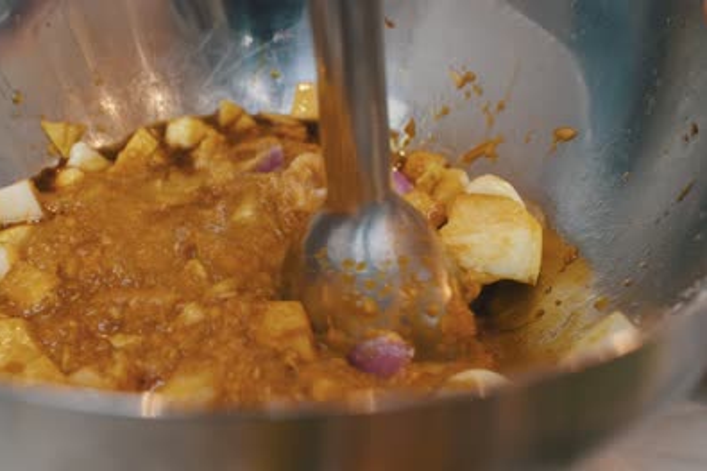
approx. length of the chopped onion piece near 382,355:
2.2 centimeters
the chopped onion piece near 382,355 distance from lens:
47.4 centimeters
